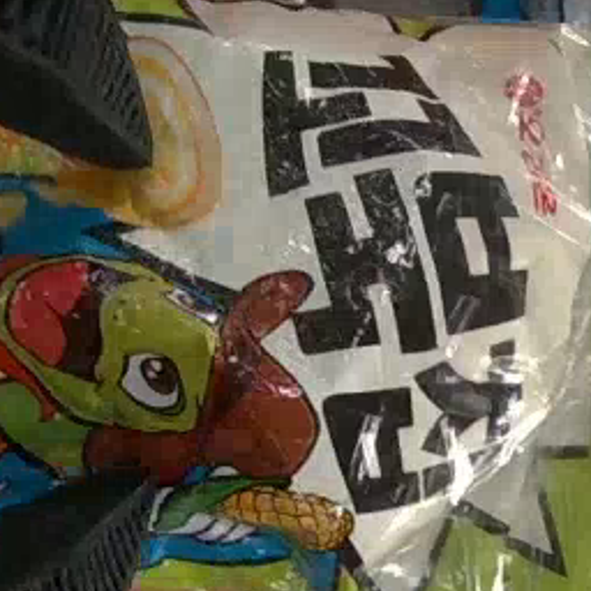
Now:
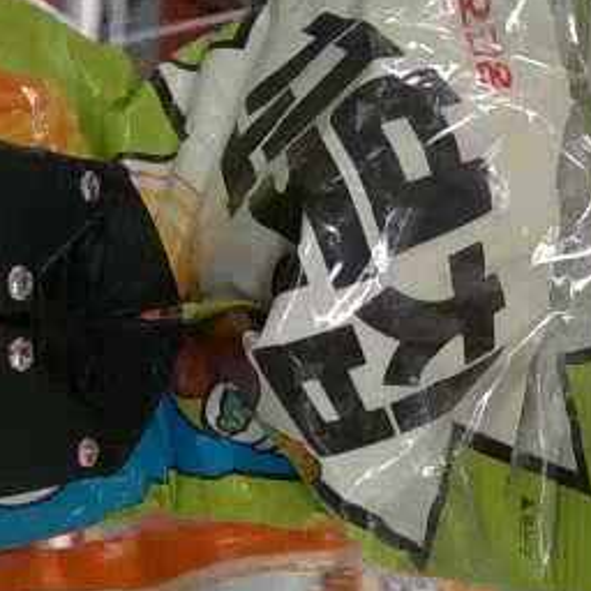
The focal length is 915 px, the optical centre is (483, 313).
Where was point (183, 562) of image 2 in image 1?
out of view
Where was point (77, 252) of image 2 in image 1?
moved
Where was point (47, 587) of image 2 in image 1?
out of view
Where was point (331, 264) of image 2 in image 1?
moved
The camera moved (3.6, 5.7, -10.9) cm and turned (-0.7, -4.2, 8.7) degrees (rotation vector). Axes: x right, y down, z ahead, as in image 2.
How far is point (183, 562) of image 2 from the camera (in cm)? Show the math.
Same point in image 1: out of view, so can't triangulate
Estimated depth ≈ 28.1 cm
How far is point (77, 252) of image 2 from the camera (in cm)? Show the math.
Same point in image 1: it moved, so can't triangulate
Estimated depth ≈ 14.0 cm
